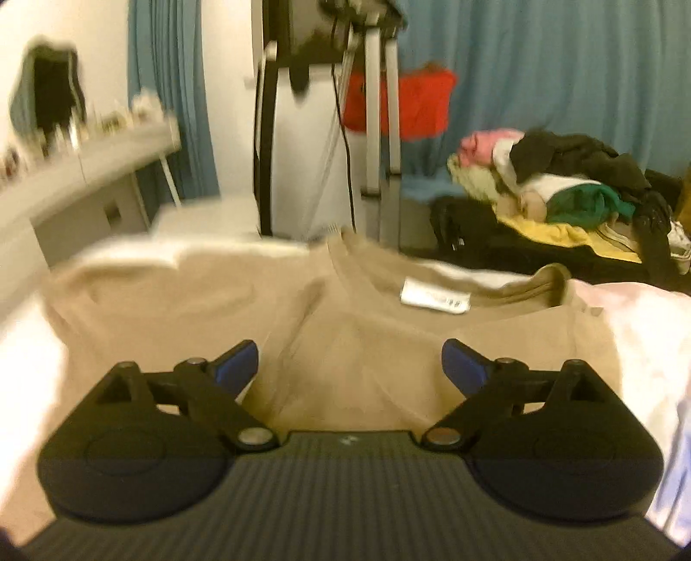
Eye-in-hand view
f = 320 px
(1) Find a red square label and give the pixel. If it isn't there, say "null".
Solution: null
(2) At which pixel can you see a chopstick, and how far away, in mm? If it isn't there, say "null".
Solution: null
(3) Tell me the distance between the camera and the point at (158,56).
Solution: 1156 millimeters
